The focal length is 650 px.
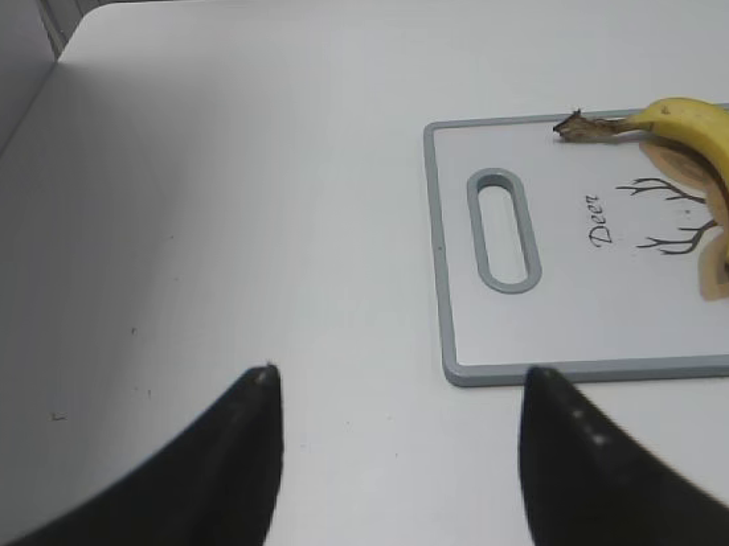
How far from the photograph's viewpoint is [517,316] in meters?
0.395

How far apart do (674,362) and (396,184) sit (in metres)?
0.220

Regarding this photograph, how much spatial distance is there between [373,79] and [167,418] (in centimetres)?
32.8

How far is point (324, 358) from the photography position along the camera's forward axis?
392 millimetres

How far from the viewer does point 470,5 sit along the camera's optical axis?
0.617 meters

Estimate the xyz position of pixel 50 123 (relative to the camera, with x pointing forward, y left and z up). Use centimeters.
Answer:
(54.9, 26.0, 12.5)

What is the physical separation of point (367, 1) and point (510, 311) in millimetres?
385

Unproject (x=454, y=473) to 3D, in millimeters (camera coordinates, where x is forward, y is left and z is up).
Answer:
(344, -47, -105)

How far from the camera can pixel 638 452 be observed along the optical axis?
8.7 cm

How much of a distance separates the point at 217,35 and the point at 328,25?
0.346 ft

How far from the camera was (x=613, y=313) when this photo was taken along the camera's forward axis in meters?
0.391

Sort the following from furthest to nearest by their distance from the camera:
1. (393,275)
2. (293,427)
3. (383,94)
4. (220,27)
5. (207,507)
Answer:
(220,27) > (383,94) > (393,275) > (293,427) > (207,507)

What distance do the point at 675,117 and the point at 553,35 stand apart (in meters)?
0.172

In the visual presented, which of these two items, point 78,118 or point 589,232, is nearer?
point 589,232

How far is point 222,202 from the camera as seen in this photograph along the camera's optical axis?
1.568 feet

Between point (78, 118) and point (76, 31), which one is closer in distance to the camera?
point (78, 118)

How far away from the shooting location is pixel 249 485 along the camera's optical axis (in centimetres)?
10.0

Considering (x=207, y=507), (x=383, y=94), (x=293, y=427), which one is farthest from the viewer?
(x=383, y=94)

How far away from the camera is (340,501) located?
341 mm

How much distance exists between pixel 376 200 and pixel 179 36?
11.51 inches

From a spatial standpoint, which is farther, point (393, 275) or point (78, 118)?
point (78, 118)

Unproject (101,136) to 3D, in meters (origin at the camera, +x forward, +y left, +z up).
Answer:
(0.534, 0.213, 0.111)

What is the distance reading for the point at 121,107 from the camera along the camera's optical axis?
0.555 meters
